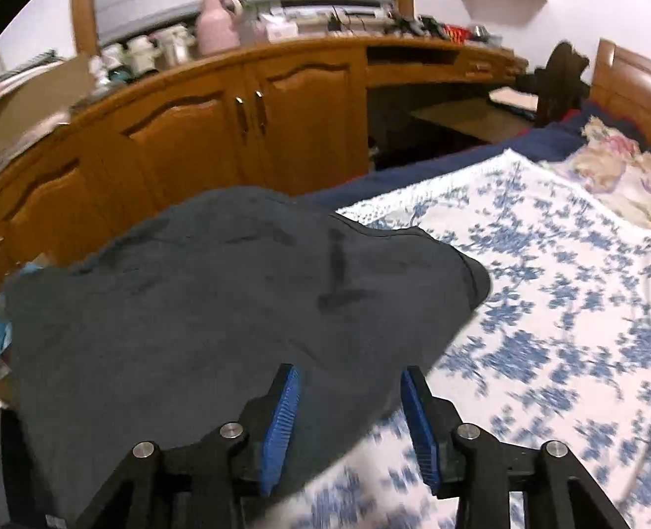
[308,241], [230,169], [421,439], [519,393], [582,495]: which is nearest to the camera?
[582,495]

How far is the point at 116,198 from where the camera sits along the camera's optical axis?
0.578 m

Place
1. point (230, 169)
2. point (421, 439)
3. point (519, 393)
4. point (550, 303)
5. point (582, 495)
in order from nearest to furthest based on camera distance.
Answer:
point (582, 495)
point (421, 439)
point (519, 393)
point (550, 303)
point (230, 169)

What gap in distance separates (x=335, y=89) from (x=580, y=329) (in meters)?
0.792

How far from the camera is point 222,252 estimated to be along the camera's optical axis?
0.217 metres

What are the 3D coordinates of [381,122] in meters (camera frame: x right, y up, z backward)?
(0.173, 0.470, -0.925)

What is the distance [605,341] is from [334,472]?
7.07 inches

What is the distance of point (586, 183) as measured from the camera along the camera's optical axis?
1.051 feet

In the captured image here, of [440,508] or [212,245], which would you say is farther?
[212,245]

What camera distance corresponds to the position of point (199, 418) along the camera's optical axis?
0.422ft

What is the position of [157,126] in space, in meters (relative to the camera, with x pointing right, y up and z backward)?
(-0.368, 0.308, -0.552)

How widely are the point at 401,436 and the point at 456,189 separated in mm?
245

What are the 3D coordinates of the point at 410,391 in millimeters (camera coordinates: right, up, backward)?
(26, -39, -88)

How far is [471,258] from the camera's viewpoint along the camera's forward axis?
0.625 ft

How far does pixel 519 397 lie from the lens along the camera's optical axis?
0.389 feet

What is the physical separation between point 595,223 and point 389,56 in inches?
31.49

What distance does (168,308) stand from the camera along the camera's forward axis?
186mm

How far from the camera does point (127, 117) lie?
49.8cm

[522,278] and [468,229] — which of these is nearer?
[522,278]

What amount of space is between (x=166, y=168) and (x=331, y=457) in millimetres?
696

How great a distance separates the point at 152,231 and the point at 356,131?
29.12 inches

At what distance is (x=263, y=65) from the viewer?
23.72 inches

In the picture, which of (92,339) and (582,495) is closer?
(582,495)
